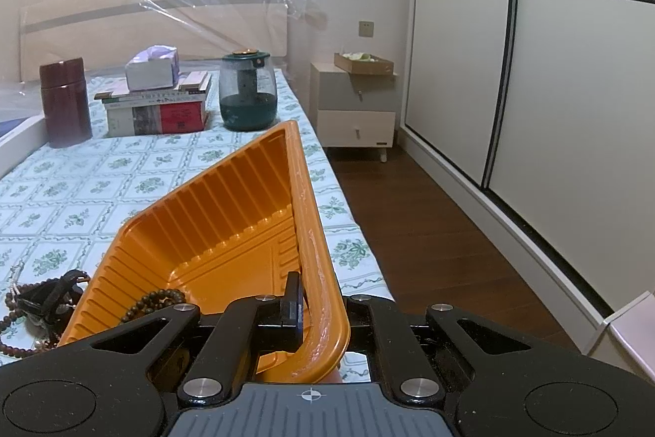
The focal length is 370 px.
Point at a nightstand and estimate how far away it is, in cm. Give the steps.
Location: (354, 109)
Opposite edges: (310, 103), (394, 119)
Span in pixels = sqrt((394 - 310)^2 + (119 - 103)^2) = 86 px
Actual span: about 44.8 cm
Distance from the camera = focal length * actual span / span in pixels = 370 * 44.8 / 86 = 192.7 cm
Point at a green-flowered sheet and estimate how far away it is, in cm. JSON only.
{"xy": [56, 212], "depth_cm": 45.0}
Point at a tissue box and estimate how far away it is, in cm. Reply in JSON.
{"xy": [152, 69], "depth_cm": 68.5}
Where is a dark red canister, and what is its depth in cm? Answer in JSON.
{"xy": [64, 98], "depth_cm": 67.2}
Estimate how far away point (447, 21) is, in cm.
156.3
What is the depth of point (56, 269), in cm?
34.2
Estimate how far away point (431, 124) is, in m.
1.869
